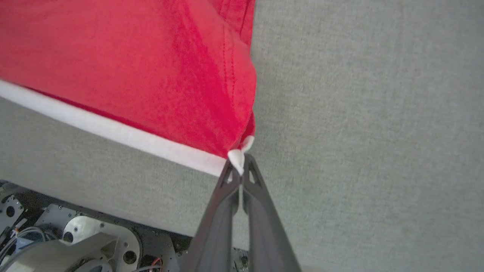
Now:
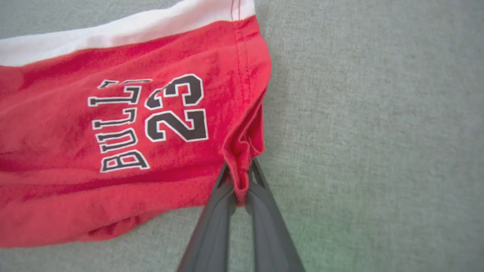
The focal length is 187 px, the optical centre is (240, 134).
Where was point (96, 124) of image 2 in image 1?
out of view
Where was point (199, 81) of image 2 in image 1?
out of view
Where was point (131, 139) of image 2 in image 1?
out of view
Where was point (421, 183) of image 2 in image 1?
out of view
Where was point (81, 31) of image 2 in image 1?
out of view
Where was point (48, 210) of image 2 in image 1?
out of view
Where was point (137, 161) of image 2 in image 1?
out of view
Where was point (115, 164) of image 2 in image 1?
out of view
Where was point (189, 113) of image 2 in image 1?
out of view
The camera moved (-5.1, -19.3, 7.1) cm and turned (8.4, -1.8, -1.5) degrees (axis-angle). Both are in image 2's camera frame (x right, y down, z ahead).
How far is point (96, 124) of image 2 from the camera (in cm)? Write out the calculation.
In image 1: out of view, so can't triangulate
Depth by eye ≈ 10.5 cm
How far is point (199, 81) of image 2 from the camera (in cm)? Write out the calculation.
In image 1: out of view, so can't triangulate
Depth by eye ≈ 10.4 cm
